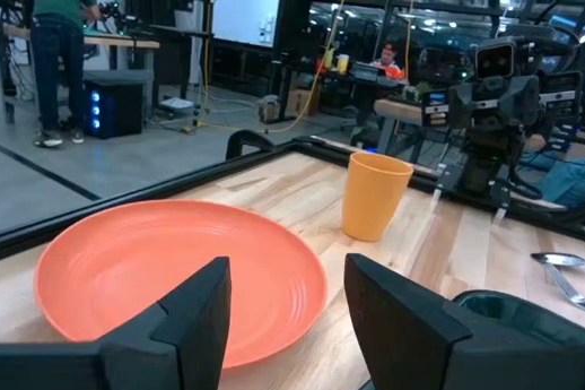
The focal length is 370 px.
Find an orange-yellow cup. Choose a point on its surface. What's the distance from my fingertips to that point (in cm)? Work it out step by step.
Where the fingertips would meet: at (287, 271), depth ~ 11.0 cm
Orange-yellow cup: at (378, 174), depth ~ 43.6 cm
Forward = object depth - fingertip depth = 43.6 - 11.0 = 32.6 cm
Right of the fingertips ~ 14.0 cm
Down from the fingertips ~ -5.8 cm
Straight-line distance = sqrt(forward**2 + right**2 + down**2) = sqrt(32.6**2 + 14.0**2 + (-5.8)**2) = 35.9 cm
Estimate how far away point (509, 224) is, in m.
0.619
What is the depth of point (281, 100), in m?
4.503
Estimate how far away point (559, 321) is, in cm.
35.0
